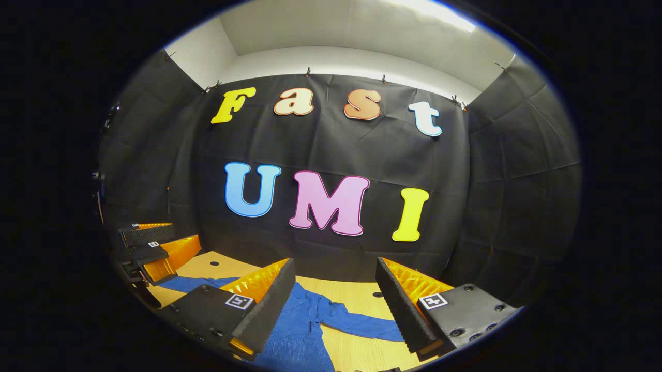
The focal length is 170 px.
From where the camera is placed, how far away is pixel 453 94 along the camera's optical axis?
35.37 inches

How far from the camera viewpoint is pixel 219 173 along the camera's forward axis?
76.1 cm

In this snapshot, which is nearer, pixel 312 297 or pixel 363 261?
pixel 312 297

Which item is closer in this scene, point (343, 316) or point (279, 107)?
point (343, 316)

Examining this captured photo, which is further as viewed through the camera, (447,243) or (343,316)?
(447,243)

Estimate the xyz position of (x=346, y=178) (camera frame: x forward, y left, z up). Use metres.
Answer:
(0.760, -0.056, 0.064)

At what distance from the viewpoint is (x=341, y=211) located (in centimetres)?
75.9

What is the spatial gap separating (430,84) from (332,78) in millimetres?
809

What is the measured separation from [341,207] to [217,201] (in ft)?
2.255

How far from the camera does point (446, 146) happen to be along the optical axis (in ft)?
2.557

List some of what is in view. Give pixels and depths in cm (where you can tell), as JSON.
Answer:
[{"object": "table", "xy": [351, 289], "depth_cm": 67.3}, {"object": "sleeve", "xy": [362, 324]}]

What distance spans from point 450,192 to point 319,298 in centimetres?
88.8

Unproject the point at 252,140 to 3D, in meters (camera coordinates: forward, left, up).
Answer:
(0.776, 0.437, 0.307)

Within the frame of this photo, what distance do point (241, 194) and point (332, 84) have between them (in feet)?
2.892

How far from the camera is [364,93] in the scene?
815 millimetres

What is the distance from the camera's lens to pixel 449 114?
31.58 inches

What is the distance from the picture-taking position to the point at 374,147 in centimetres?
77.5

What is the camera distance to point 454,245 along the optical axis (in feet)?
2.451
